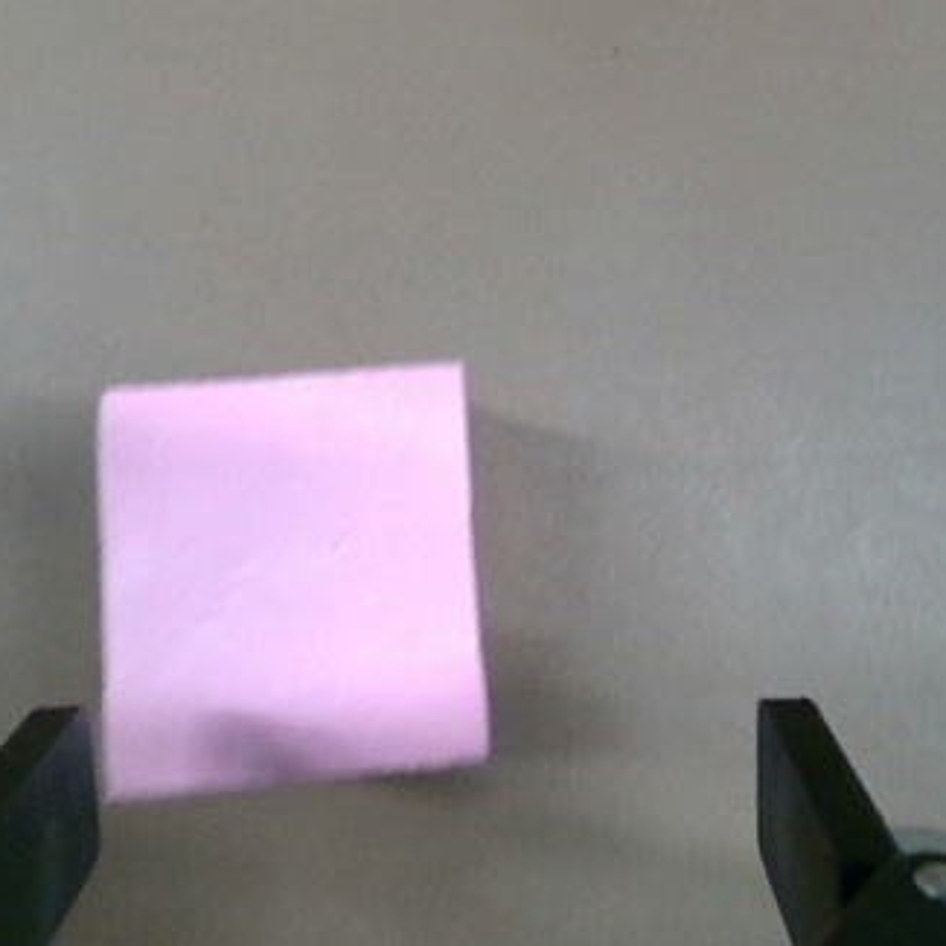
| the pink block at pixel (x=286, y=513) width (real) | 5.9 cm |
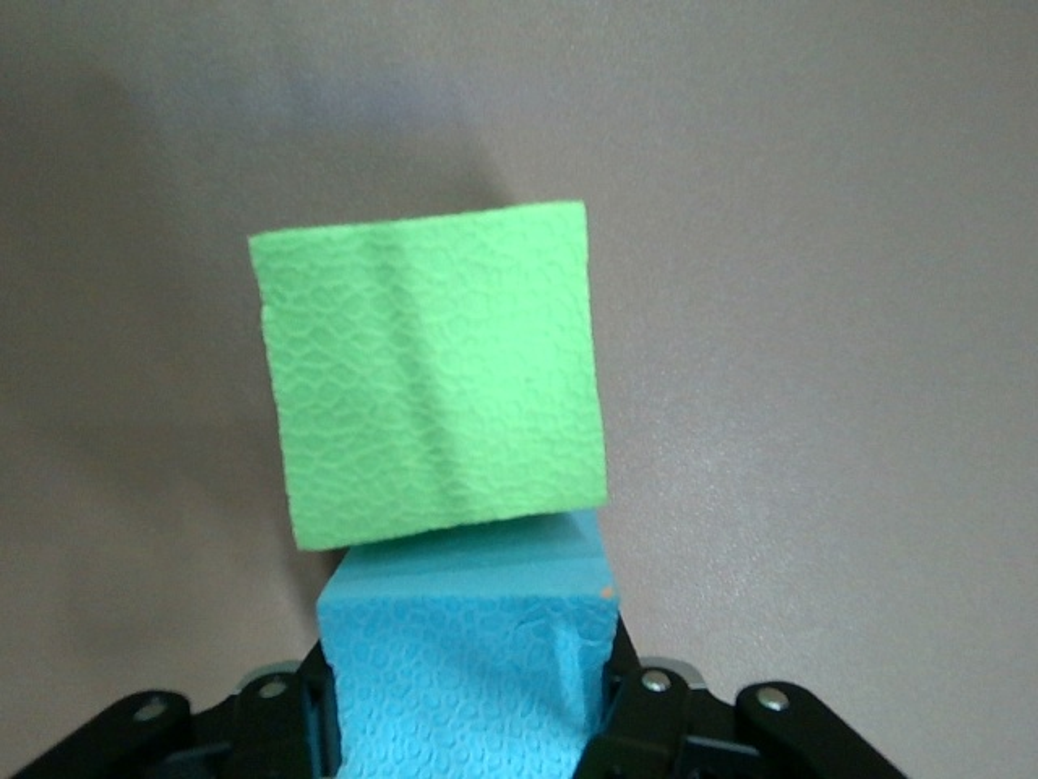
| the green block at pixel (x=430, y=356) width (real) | 6.0 cm |
